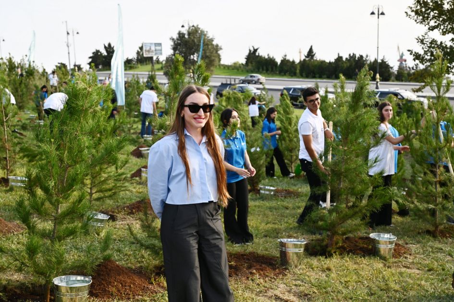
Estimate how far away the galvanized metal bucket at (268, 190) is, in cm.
955.5
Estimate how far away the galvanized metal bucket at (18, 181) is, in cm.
871.9
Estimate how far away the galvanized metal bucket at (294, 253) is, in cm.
559.8
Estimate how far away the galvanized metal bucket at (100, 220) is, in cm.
704.7
